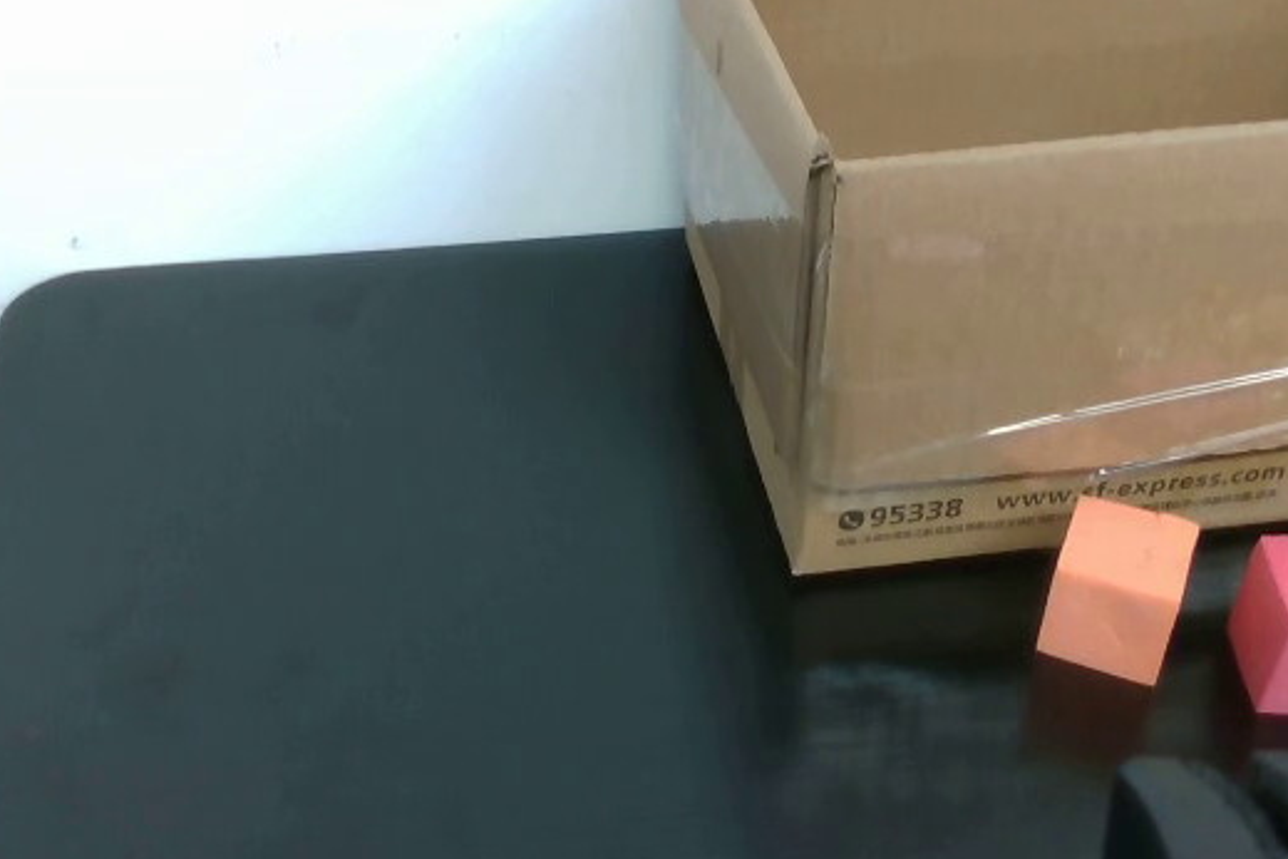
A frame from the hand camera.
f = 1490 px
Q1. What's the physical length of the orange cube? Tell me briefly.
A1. Approximately 2 inches.

